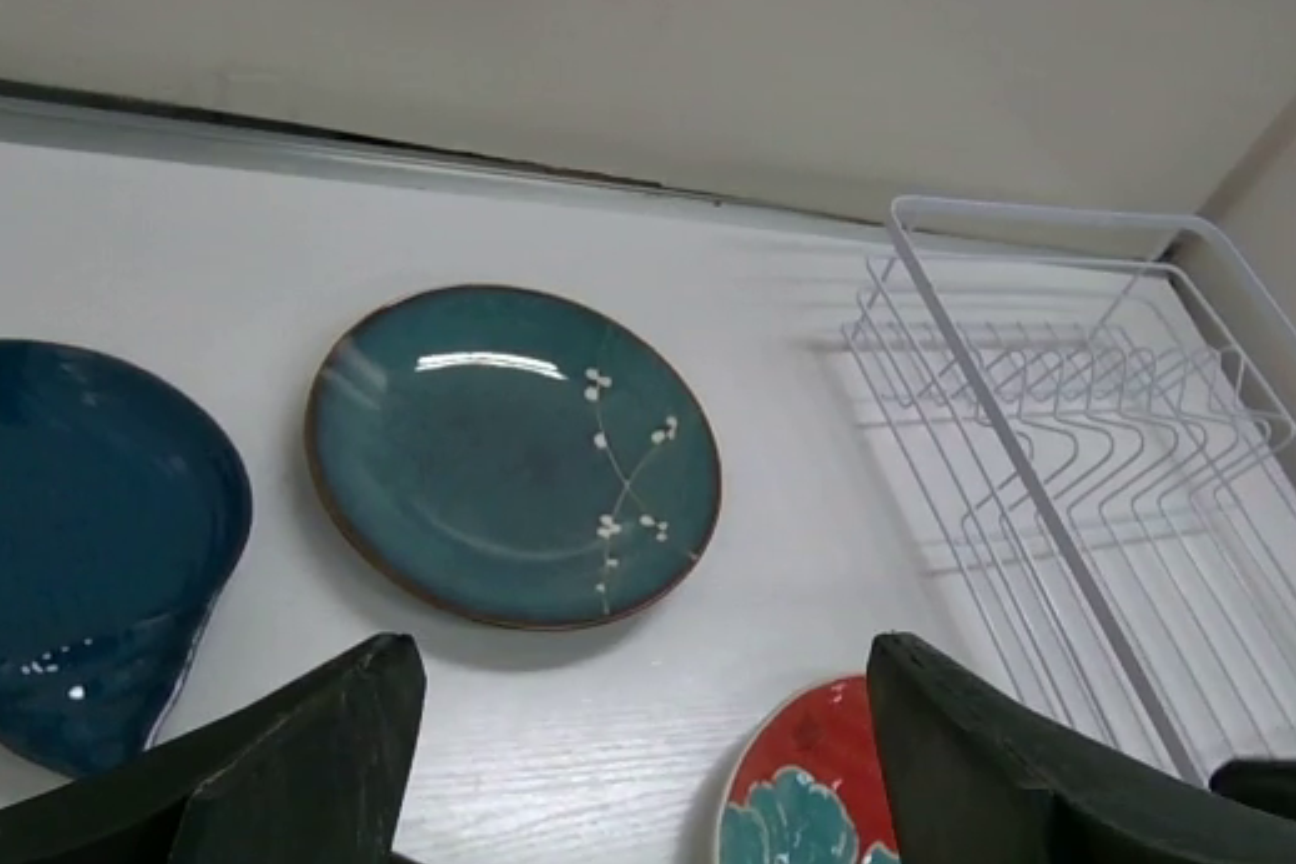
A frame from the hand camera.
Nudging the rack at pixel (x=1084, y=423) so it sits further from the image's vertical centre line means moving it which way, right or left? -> right
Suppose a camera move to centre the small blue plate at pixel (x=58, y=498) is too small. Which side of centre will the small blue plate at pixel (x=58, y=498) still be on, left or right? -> left
